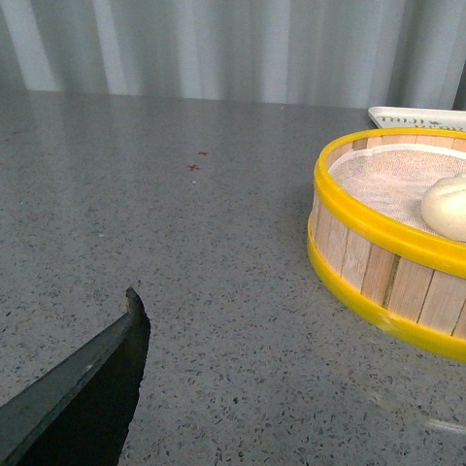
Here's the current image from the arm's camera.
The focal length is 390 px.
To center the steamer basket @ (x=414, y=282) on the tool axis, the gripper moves 6.5 centimeters right and 5.0 centimeters down.
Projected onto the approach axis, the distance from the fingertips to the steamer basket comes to 8.4 centimeters.
